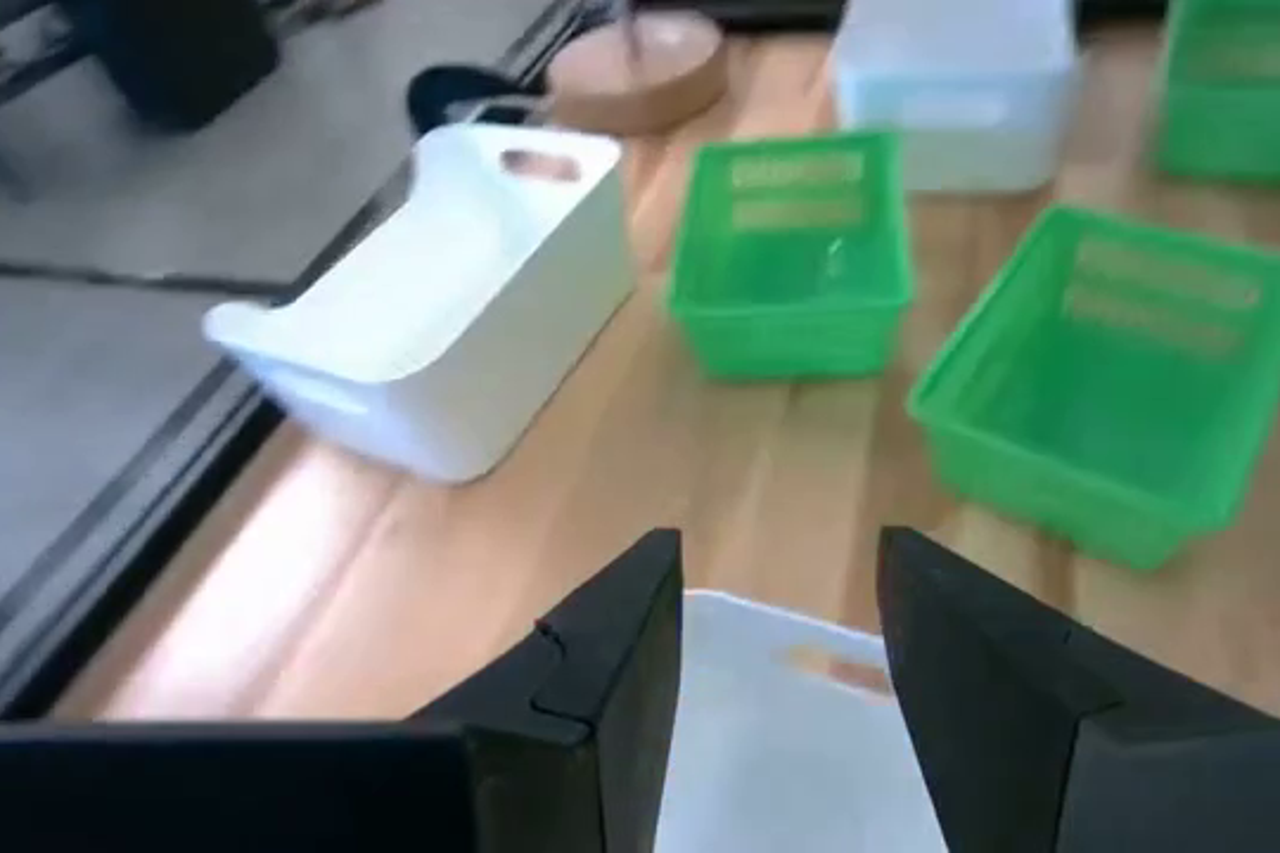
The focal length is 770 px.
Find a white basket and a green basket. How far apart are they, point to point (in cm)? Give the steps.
White basket: at (446, 399), depth ≈ 33.6 cm
Green basket: at (1096, 394), depth ≈ 35.6 cm
Difference across the image ≈ 29.5 cm
Depth difference = 35.6 - 33.6 = 2.0 cm
Distance = √(difference across the image² + depth difference²) = √(29.5² + 2.0²) = 29.6 cm
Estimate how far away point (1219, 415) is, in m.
0.332
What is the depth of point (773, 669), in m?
0.294
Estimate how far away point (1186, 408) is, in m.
0.342
